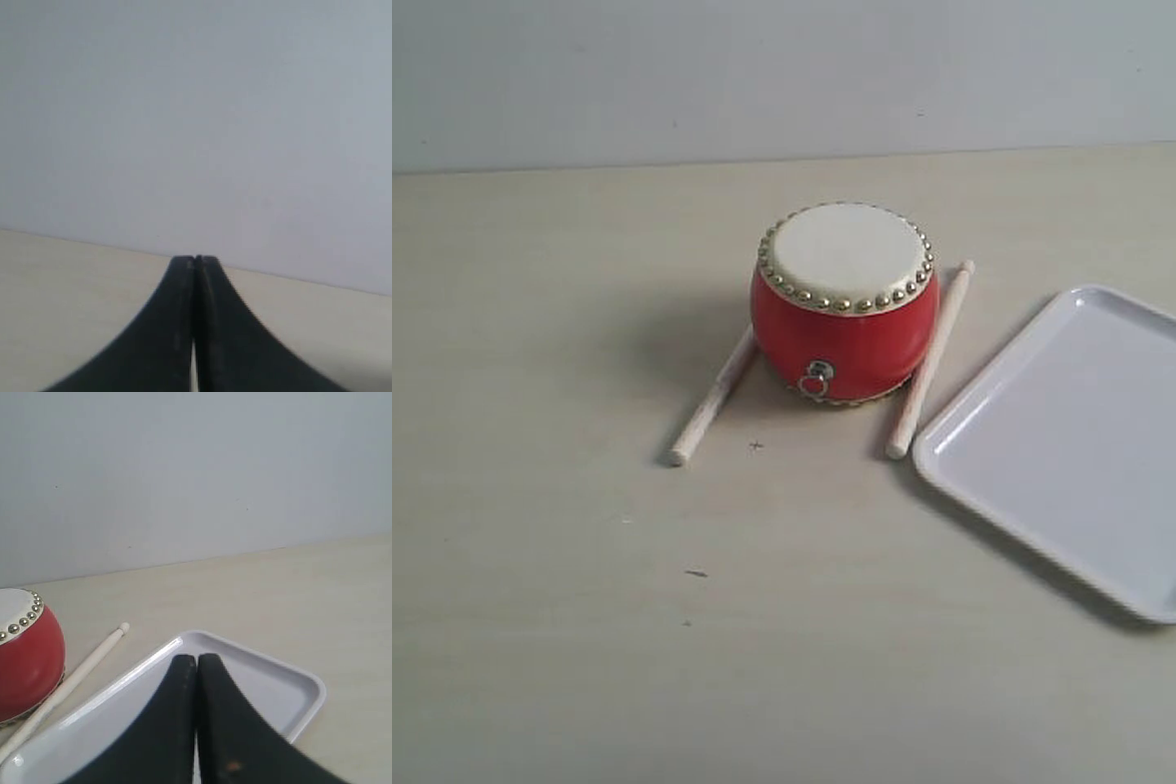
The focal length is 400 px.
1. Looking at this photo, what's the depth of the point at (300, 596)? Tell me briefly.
Estimated at 548 mm.
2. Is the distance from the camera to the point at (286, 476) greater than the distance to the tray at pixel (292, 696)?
yes
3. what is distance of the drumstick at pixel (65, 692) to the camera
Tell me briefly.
It's about 442 mm away.
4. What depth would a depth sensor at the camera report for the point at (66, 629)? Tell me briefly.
It's roughly 558 mm from the lens.
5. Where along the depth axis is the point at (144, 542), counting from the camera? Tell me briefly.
Somewhere near 670 mm.
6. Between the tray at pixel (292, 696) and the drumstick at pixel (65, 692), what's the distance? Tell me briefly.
Roughly 240 mm.
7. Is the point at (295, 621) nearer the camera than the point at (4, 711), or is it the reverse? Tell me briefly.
The point at (4, 711) is closer.
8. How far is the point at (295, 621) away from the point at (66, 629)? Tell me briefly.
Straight line: 306 mm.
